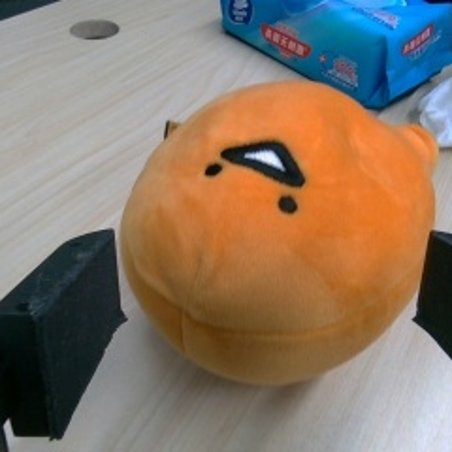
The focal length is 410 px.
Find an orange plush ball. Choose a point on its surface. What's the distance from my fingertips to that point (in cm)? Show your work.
Where the fingertips would meet: at (268, 253), depth ≈ 11.4 cm
Orange plush ball: at (277, 230), depth ≈ 12.0 cm
Forward = object depth - fingertip depth = 12.0 - 11.4 = 0.6 cm
Right of the fingertips ≈ 0.3 cm
Down from the fingertips ≈ -0.6 cm
Distance = √(forward² + right² + down²) = √(0.6² + 0.3² + (-0.6)²) = 0.9 cm
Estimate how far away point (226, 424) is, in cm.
17.5
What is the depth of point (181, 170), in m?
0.131
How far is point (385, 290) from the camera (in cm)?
13.3
